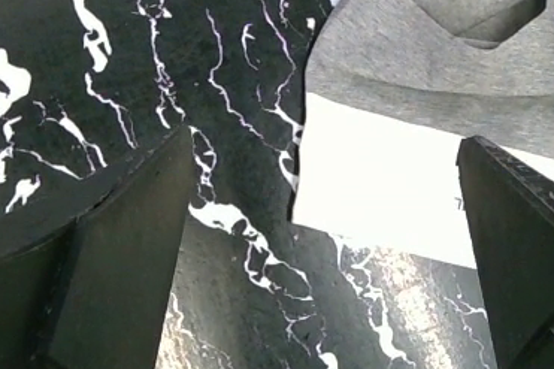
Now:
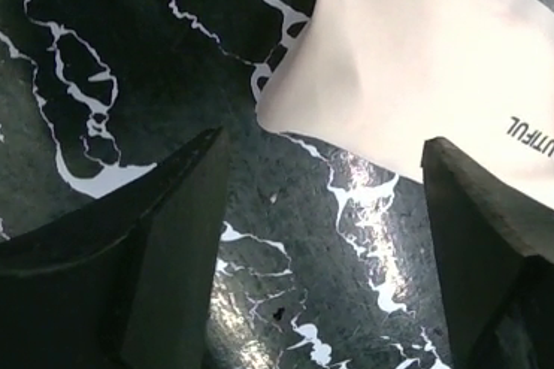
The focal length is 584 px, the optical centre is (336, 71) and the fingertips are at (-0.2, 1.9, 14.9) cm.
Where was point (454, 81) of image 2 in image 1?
[393, 167]
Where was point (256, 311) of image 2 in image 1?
[291, 330]
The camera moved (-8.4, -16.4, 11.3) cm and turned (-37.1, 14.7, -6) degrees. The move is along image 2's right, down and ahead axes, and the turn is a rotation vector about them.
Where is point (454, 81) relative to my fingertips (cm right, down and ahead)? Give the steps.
Same point in image 1: (393, 167)
Lens distortion: small
Corrected for the turn = (393, 167) rotated by (37.1, -14.7, 6) degrees = (245, -242)
Disparity in y = -242 − 81 = -323 px
Pixels from centre = -242 − 71 = -313 px
Depth = (focal length × move down − pixels from centre × move ahead) ÷ disparity = (584 × (-16.4) − (-313) × 11.3) ÷ (-323) = (-9577.6 − (-3536.9)) ÷ (-323) = -6040.7 ÷ (-323) = 18.7 cm
Right of the camera = (x − centre x) × depth ÷ focal length = (454 − 336) × 18.7 ÷ 584 = 3.8 cm
Down from the camera = (y − centre y) × depth ÷ focal length = (81 − 71) × 18.7 ÷ 584 = 0.3 cm
From the fingertips = (right, down, depth) − fingertips = (3.8, 0.3, 18.7) − (-0.2, 1.9, 14.9) = (4.0, -1.6, 3.8) cm
Is that point where the fingertips would close? no
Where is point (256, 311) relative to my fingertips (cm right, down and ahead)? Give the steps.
Same point in image 1: (291, 330)
Lens distortion: small
Corrected for the turn = (291, 330) rotated by (37.1, -14.7, 6) degrees = (129, -79)
Disparity in y = -79 − 311 = -390 px
Pixels from centre = -79 − 71 = -150 px
Depth = (focal length × move down − pixels from centre × move ahead) ÷ disparity = (584 × (-16.4) − (-150) × 11.3) ÷ (-390) = (-9577.6 − (-1695)) ÷ (-390) = -7882.6 ÷ (-390) = 20.2 cm
Right of the camera = (x − centre x) × depth ÷ focal length = (256 − 336) × 20.2 ÷ 584 = -2.8 cm
Down from the camera = (y − centre y) × depth ÷ focal length = (311 − 71) × 20.2 ÷ 584 = 8.3 cm
From the fingertips = (right, down, depth) − fingertips = (-2.8, 8.3, 20.2) − (-0.2, 1.9, 14.9) = (-2.6, 6.4, 5.3) cm
Is that point where the fingertips would close? no
